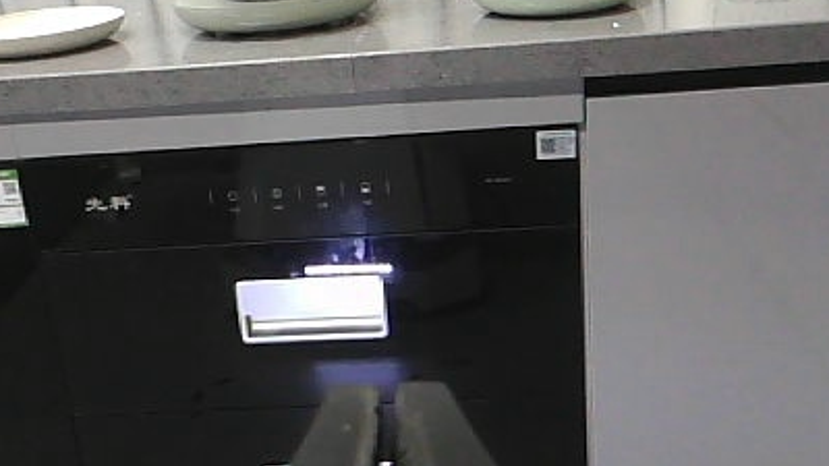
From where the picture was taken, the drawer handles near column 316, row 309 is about 113.4 cm away.
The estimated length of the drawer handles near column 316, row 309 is 16.6 cm.
